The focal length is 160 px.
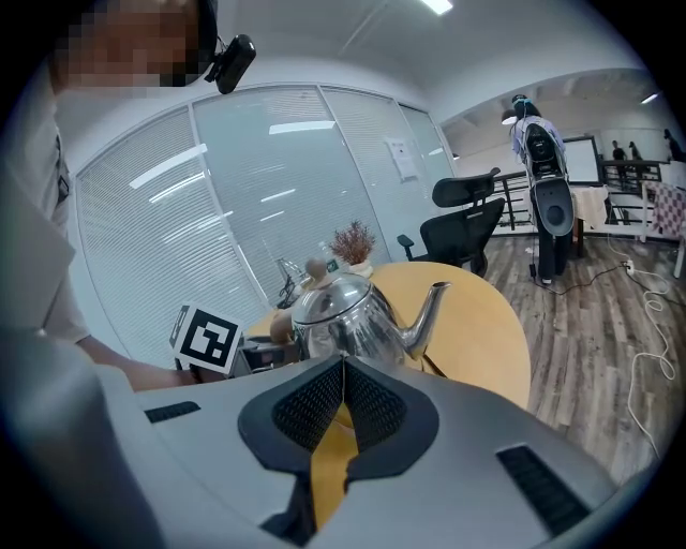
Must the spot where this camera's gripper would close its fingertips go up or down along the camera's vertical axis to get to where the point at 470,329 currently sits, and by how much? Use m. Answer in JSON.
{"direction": "down", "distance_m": 0.050}

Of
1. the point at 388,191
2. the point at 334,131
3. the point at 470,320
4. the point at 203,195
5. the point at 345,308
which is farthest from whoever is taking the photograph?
the point at 388,191

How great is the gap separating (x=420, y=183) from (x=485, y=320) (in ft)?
6.21

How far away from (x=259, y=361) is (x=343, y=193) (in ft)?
4.07

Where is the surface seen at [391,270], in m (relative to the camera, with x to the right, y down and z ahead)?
(0.213, -0.024, 0.714)

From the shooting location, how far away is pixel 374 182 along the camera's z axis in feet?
4.27

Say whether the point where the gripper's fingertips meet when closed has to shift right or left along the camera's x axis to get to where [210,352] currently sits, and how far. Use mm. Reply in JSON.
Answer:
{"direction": "left", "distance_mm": 140}

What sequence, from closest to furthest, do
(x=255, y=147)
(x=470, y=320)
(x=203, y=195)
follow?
(x=470, y=320) → (x=203, y=195) → (x=255, y=147)

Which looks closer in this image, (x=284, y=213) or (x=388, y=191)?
(x=284, y=213)

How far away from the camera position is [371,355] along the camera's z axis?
138 mm

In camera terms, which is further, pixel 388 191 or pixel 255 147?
pixel 388 191

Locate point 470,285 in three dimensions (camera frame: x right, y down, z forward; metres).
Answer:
(0.342, 0.027, 0.378)

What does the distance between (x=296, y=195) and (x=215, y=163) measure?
0.57 meters

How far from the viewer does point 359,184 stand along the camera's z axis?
123.1cm

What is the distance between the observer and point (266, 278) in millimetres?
951

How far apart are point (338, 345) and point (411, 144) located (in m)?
2.31

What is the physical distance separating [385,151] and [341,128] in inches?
19.62

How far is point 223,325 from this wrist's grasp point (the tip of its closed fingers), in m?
0.14

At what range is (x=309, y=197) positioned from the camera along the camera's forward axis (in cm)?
104.6

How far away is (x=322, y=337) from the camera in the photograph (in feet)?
0.46

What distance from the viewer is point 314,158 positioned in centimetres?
103.5

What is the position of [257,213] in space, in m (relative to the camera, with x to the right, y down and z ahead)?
(-0.535, -0.384, 0.897)

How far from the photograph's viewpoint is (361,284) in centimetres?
16.5

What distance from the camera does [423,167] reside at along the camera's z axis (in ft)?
5.46

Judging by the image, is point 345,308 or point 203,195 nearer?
point 345,308

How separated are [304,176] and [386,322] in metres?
1.18

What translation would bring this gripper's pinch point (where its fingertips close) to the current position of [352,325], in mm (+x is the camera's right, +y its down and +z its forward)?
(14, -9, 35)
